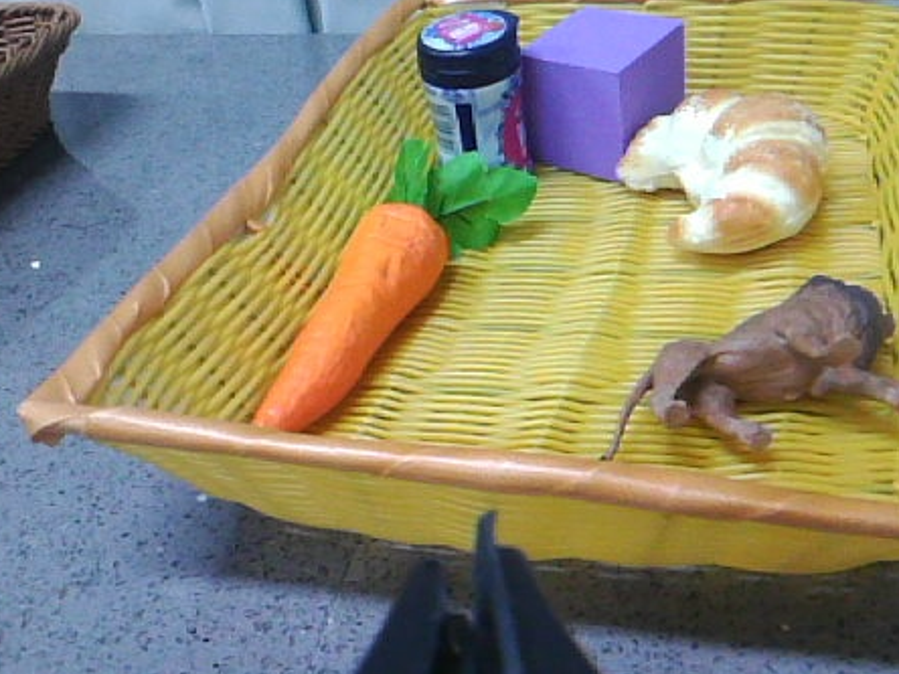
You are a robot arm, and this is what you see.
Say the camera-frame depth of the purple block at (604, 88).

18.3in.

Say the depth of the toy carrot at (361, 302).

14.9in.

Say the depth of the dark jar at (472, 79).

17.8in.

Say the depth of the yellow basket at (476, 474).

9.8in.

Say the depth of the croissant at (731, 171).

16.8in.

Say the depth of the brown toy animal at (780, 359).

13.1in.

